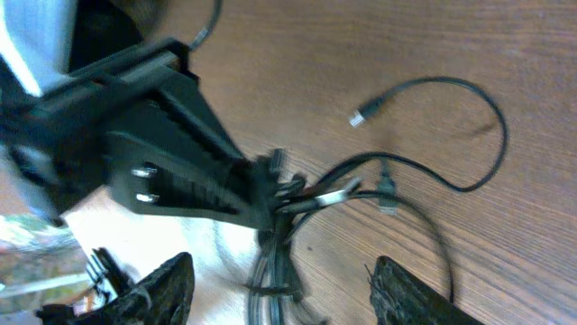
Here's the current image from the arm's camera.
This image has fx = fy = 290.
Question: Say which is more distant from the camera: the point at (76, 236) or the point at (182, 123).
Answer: point at (76, 236)

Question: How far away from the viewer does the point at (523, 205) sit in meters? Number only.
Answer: 0.205

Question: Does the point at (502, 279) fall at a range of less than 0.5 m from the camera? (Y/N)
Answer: Y

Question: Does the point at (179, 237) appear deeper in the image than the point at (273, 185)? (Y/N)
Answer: Y

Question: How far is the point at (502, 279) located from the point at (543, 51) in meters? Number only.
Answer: 0.165

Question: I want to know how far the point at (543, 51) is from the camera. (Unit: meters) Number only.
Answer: 0.206

